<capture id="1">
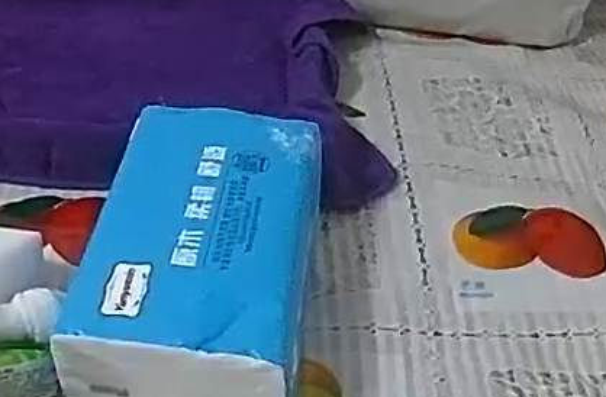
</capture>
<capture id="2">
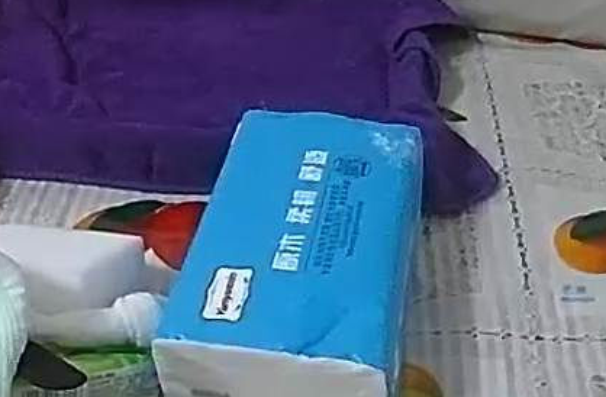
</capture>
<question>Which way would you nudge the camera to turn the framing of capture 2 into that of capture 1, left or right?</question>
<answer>right</answer>
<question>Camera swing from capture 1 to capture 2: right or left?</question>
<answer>left</answer>
